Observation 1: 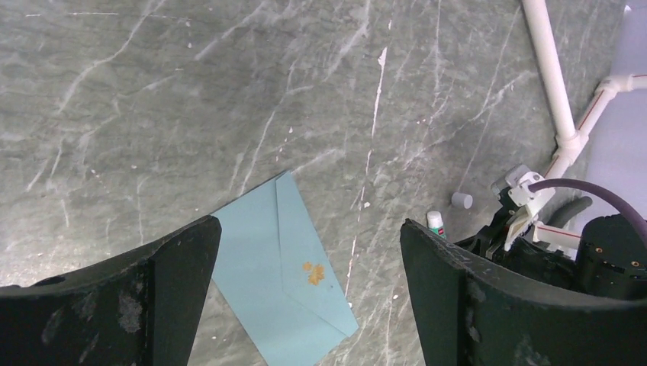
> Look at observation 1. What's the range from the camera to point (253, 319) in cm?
Point (253, 319) sits about 32.8 centimeters away.
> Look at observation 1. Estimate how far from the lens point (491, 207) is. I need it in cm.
Point (491, 207) sits about 52.1 centimeters away.
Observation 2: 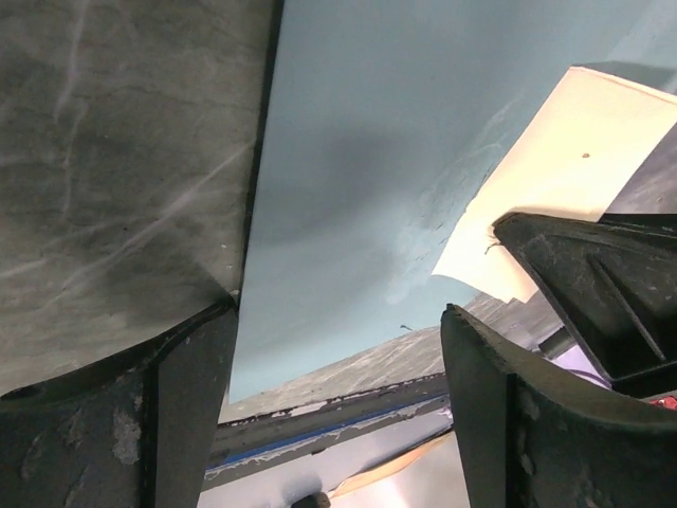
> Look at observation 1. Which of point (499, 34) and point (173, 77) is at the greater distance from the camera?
The farther one is point (499, 34).
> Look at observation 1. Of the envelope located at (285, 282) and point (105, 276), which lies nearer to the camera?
The nearer one is point (105, 276).
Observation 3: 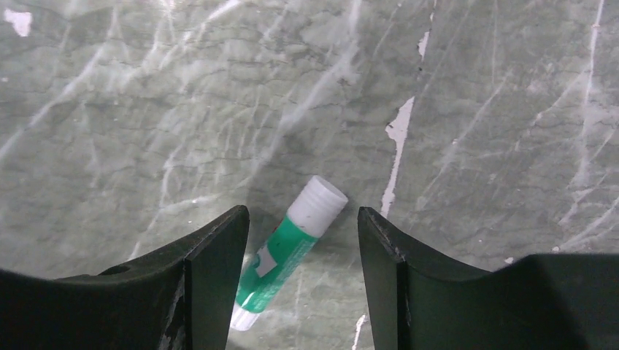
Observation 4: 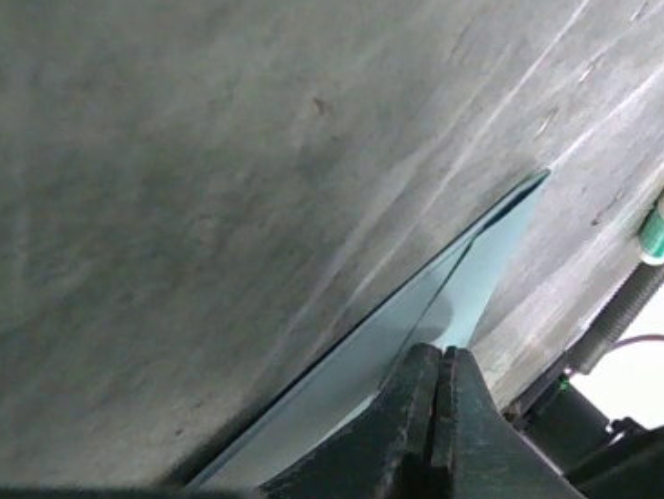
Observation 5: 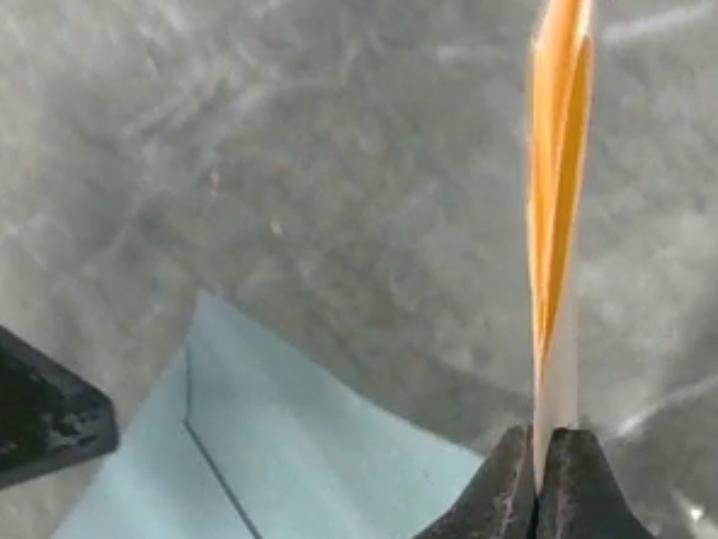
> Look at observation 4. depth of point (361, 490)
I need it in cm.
About 8.0 centimeters from the camera.
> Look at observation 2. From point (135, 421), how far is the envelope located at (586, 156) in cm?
I get 16.0 centimeters.
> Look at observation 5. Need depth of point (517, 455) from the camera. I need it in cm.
12.8 centimeters from the camera.
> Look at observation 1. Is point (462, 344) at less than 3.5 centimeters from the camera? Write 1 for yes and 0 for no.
0
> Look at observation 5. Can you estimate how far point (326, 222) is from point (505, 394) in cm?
~6.7 centimeters
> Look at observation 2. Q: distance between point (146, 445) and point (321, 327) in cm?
roughly 11.7 centimeters
